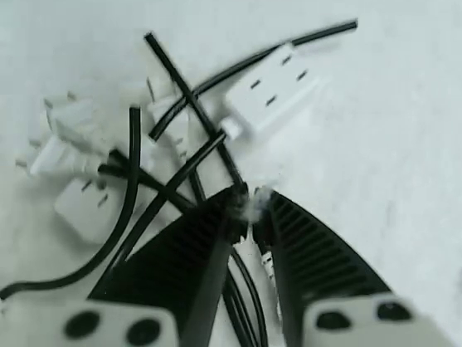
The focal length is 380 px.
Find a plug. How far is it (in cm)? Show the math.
Location: (262, 100)
Edges: (226, 132), (306, 60)
Span in pixels = √((306 − 226)² + (132 − 60)²) = 108 px
Real span ≈ 5.7 cm
Distance from the camera = focal length × real span ÷ span in pixels = 380 × 5.7 ÷ 108 = 20.1 cm
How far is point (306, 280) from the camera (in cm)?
9.1
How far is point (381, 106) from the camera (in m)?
0.215
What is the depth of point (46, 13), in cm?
24.9
